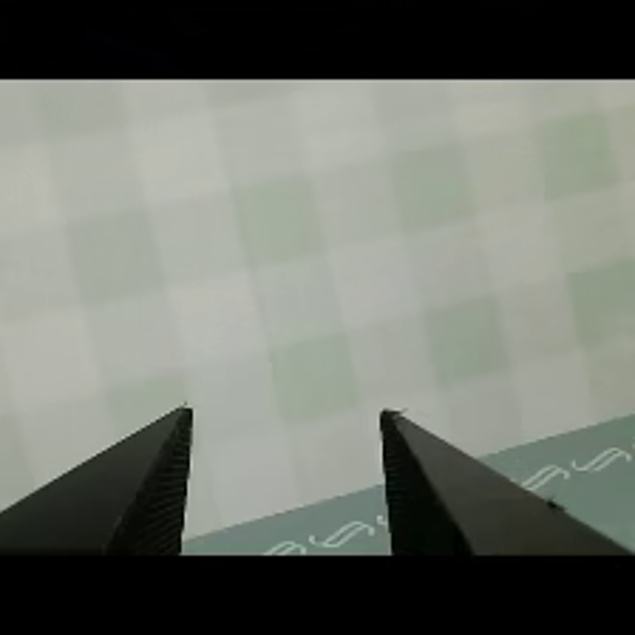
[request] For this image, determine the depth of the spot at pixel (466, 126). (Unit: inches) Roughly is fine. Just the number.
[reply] 14
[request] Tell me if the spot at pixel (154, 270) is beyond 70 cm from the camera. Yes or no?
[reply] no
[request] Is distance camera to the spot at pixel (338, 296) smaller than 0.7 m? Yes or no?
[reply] yes
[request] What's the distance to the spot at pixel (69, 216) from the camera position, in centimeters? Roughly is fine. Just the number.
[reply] 32
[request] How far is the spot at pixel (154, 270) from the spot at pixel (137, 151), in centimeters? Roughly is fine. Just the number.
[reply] 6
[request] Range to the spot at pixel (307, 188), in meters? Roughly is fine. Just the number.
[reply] 0.34
